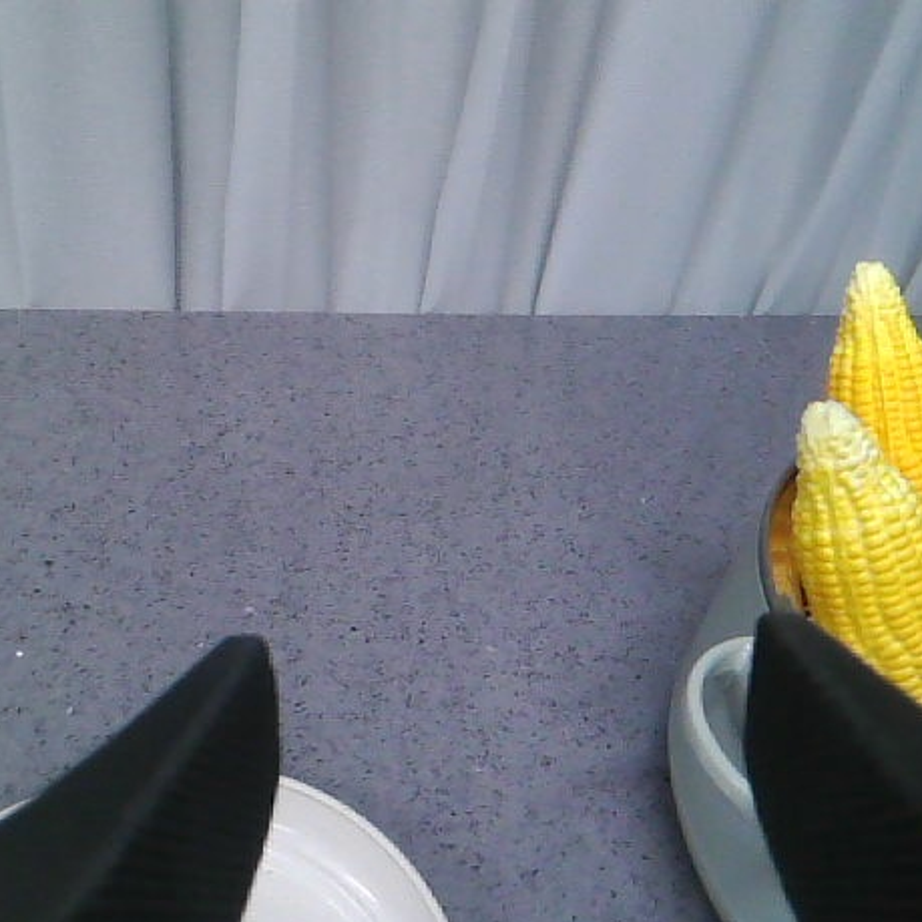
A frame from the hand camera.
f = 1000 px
Q1. From the tips of the fingers, how far is it to the white plate @ (336, 894)? (in inches) Format: JSON
A1. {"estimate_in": 10.5}

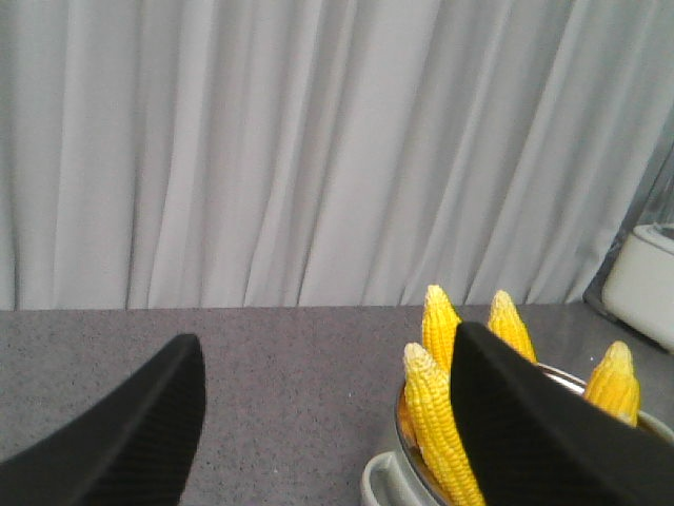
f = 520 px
Q2. From the tips of the fingers, how far is it to the corn @ (427, 385)? (in inches) Format: JSON
A2. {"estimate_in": 10.3}

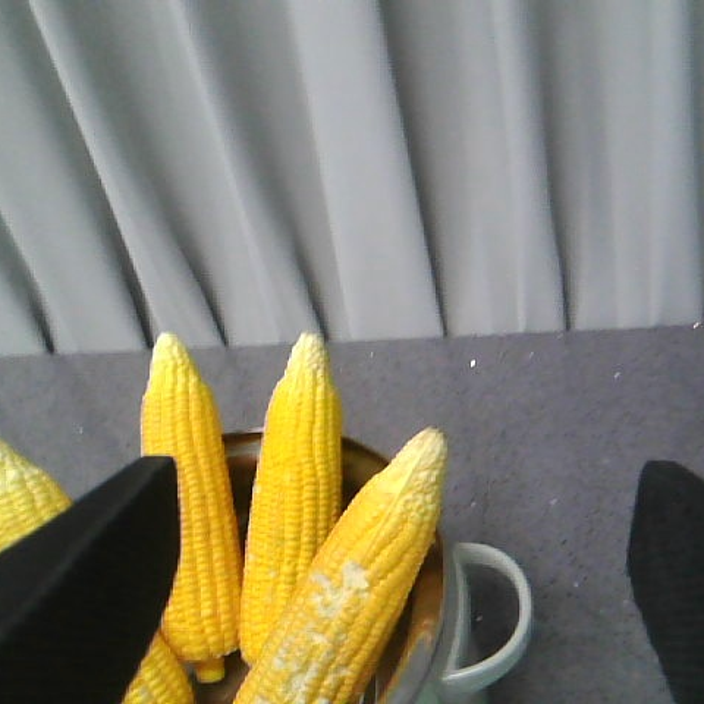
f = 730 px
Q3. From the tips of the fingers, how far is it to the corn @ (332, 631)? (in inches) Format: JSON
A3. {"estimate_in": 9.3}

